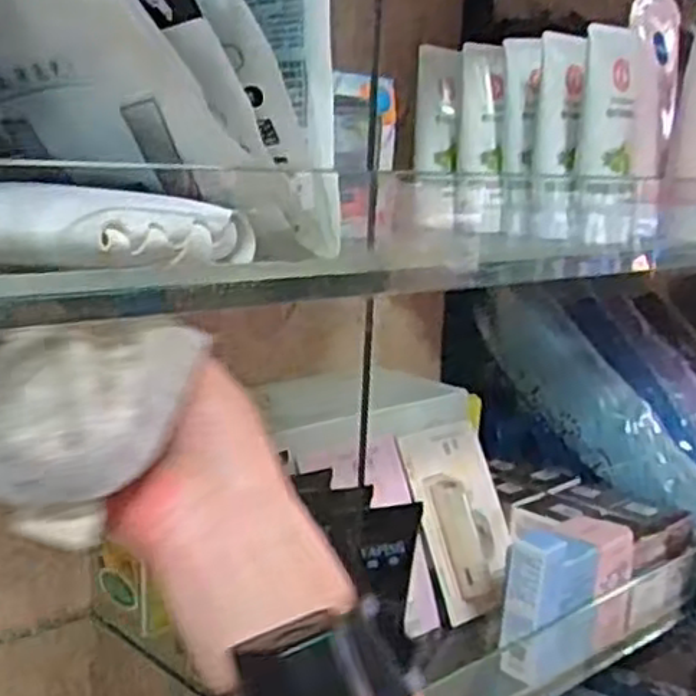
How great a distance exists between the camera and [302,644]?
9.05 inches

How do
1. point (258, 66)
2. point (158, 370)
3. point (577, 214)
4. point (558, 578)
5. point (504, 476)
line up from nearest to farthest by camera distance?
point (158, 370) → point (258, 66) → point (558, 578) → point (577, 214) → point (504, 476)

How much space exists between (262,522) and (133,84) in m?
0.15

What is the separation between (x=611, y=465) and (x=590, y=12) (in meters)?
0.36

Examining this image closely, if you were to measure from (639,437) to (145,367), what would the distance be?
0.51m

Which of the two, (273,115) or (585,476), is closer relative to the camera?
(273,115)

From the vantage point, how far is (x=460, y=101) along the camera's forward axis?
642 millimetres

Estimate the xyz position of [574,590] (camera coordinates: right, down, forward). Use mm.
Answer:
(137, 148, 544)

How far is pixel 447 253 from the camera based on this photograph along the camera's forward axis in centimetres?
68.8

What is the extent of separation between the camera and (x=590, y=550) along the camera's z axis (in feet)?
1.78

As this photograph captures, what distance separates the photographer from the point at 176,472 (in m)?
0.29

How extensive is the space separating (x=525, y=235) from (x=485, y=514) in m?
0.20

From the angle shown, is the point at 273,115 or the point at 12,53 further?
the point at 273,115

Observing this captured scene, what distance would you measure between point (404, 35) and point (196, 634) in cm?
58.6

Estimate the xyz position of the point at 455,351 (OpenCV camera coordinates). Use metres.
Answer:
(0.095, 0.004, 0.813)

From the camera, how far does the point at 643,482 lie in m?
0.69

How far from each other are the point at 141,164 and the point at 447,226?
0.38 metres

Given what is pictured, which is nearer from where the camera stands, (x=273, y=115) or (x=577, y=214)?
(x=273, y=115)

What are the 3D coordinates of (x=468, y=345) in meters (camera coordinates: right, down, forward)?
(0.106, -0.001, 0.805)

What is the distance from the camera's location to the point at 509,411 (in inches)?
30.84

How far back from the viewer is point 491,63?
2.046 ft

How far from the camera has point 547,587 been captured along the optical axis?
52.0 centimetres

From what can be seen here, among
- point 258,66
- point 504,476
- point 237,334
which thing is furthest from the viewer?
point 504,476
